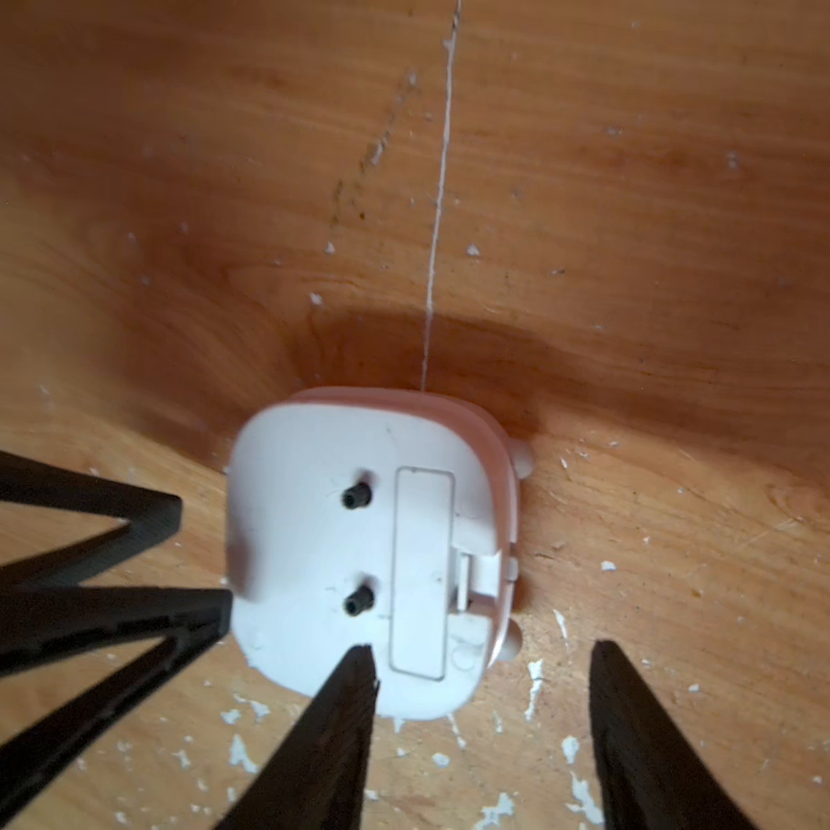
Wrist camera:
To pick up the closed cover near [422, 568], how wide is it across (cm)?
1.8 cm.

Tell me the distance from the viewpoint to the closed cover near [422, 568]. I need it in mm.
136 mm.

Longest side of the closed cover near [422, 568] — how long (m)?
0.059 m.

